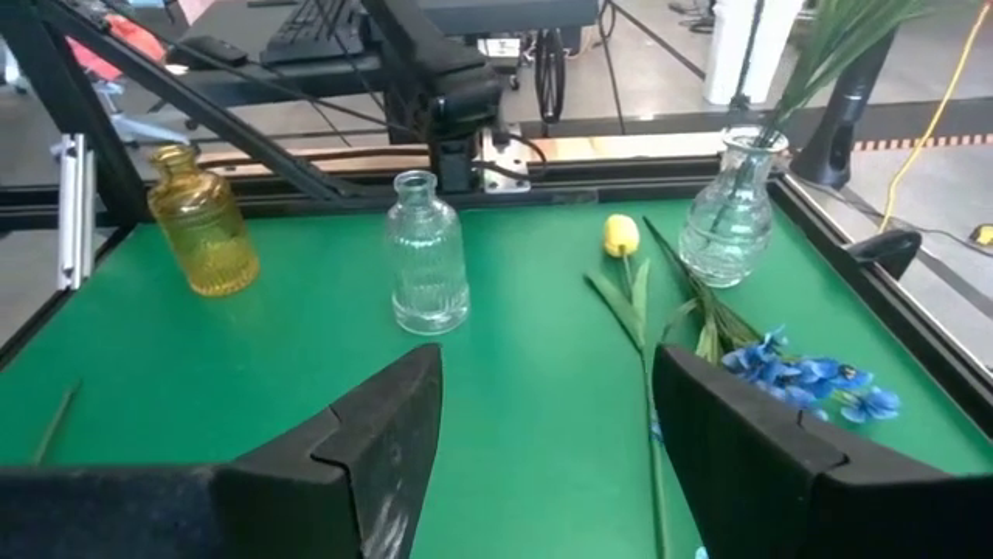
To grab the blue blossom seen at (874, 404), should the operator jog the gripper to the left or right, as seen in the camera image? Answer: Right.
If the blue blossom were pushed a little toward the left edge of the frame, would it get farther from the centre? Answer: No.
